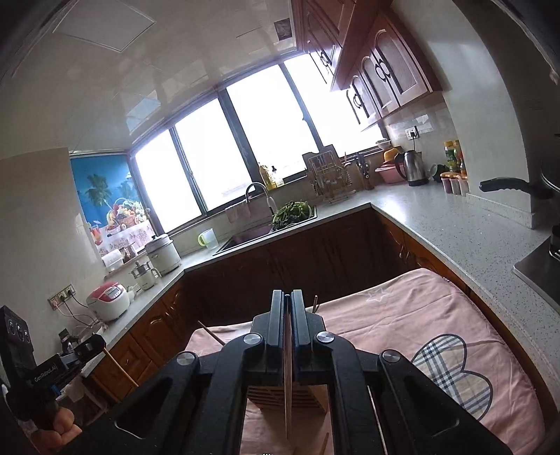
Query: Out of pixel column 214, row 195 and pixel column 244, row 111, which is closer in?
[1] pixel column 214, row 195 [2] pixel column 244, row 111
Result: [2]
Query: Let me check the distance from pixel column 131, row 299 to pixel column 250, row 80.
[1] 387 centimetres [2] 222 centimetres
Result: [2]
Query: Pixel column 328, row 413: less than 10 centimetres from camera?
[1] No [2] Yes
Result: [1]
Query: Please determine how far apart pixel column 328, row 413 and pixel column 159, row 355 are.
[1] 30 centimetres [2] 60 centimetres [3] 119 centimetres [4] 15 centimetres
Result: [3]
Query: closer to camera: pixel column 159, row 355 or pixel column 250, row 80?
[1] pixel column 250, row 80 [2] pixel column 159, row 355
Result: [2]
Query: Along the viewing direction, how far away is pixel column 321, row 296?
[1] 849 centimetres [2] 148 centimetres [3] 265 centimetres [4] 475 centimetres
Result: [2]
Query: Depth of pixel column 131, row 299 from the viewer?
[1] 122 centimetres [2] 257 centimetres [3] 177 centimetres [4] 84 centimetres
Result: [1]
